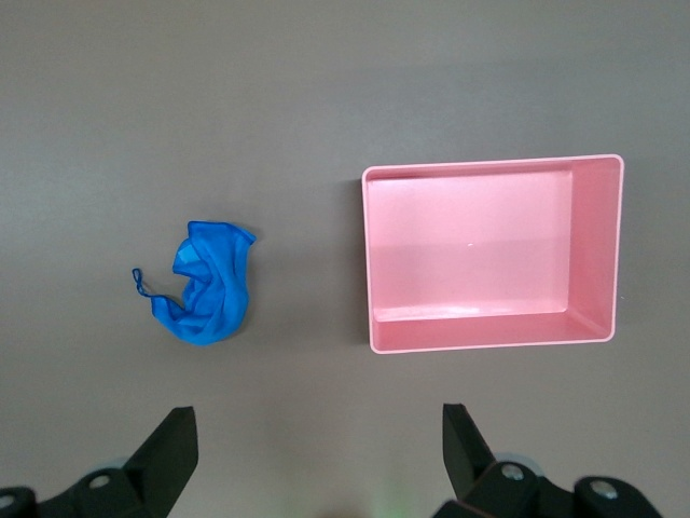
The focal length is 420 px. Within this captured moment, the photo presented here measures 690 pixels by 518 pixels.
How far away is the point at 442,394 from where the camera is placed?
2.191 feet

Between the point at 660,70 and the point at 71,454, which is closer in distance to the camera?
the point at 660,70

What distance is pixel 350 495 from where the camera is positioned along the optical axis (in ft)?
2.31

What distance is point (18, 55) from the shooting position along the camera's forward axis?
1.916 ft

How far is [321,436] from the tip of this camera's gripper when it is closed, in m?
0.57

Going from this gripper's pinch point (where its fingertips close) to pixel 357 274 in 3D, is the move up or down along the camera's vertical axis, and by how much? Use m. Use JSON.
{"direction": "up", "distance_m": 0.039}

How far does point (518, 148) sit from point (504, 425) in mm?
438

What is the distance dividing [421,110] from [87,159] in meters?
0.49

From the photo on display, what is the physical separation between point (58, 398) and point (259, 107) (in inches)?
22.45

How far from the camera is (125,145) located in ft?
1.99

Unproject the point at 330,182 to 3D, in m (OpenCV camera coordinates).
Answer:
(-0.025, -0.114, 0.611)

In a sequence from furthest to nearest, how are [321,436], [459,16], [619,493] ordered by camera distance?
[321,436], [459,16], [619,493]

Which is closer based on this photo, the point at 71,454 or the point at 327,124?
the point at 327,124

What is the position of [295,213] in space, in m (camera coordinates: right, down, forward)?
(-0.077, -0.071, 0.621)

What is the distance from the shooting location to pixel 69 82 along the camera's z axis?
0.59 metres

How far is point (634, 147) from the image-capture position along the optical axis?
59.9 cm

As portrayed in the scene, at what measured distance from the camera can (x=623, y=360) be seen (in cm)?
65.6

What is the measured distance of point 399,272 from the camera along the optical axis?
0.63 metres

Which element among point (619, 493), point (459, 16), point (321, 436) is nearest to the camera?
point (619, 493)

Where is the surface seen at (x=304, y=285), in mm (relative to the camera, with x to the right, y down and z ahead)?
(-66, 38, 640)

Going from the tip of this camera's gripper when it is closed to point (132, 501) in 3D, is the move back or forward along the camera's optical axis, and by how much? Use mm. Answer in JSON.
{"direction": "back", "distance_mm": 70}

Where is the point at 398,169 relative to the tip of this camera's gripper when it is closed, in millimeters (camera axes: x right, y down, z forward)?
(76, -176, 373)

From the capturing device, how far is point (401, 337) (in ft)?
1.92

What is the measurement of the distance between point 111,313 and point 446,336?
1.689 ft

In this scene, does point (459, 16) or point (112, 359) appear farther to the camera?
point (112, 359)

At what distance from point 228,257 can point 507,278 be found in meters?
0.42

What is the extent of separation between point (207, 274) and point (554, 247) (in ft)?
1.70
